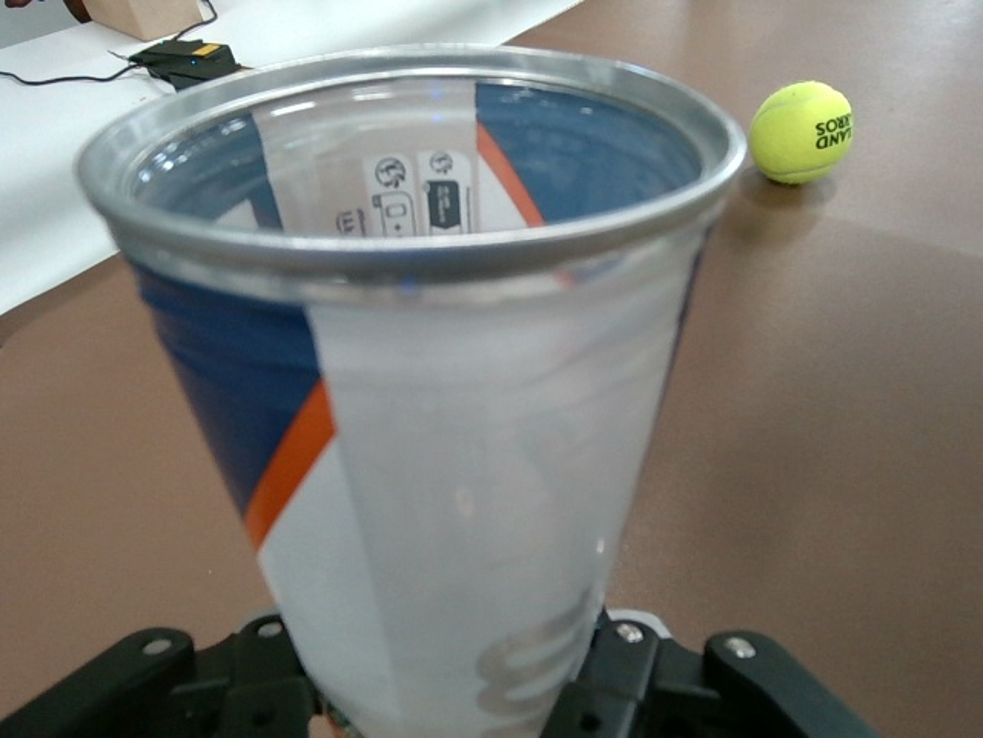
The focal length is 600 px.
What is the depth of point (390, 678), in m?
0.096
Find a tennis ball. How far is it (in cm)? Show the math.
Location: (804, 123)
Edges: (800, 82), (800, 183)
Size in the image = 183 - 82 = 101 px
True size ~ 6.6 cm
Distance from the camera = focal length * true size / size in the image = 600 * 6.6 / 101 = 39.2 cm
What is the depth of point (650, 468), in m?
0.276
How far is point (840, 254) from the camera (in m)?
0.375
